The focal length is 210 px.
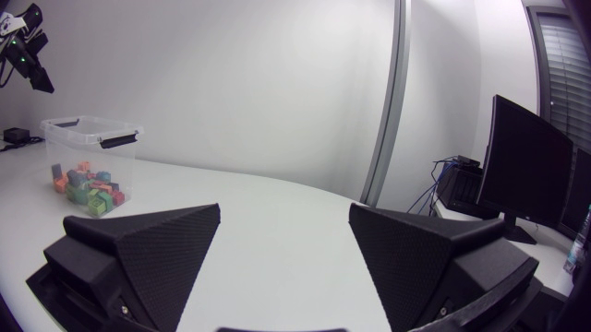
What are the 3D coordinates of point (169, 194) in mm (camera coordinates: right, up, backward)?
(-312, -103, -489)

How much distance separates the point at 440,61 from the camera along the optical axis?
0.952 metres

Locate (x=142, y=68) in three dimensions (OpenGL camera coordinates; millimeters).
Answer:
(-554, 334, -616)

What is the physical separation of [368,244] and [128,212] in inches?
18.69

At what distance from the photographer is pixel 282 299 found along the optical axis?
254 millimetres

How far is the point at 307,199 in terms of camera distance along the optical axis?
656mm

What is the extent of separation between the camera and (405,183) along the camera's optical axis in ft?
3.494

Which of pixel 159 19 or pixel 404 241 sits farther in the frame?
pixel 159 19

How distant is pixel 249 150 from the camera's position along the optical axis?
0.803 meters

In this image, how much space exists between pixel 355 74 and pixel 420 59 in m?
0.484

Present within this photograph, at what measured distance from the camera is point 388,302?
60 millimetres

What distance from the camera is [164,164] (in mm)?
692

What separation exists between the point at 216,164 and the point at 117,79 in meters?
0.556

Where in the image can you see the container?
(88, 134)

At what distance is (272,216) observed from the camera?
50.7cm

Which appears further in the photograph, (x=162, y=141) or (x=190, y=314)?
(x=162, y=141)

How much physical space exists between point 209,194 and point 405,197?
3.537ft

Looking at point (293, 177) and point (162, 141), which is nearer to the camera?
point (162, 141)
